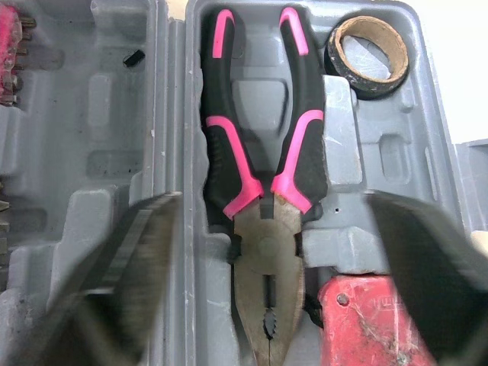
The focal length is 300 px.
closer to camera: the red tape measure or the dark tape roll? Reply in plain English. The red tape measure is closest.
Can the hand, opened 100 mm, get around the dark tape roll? Yes
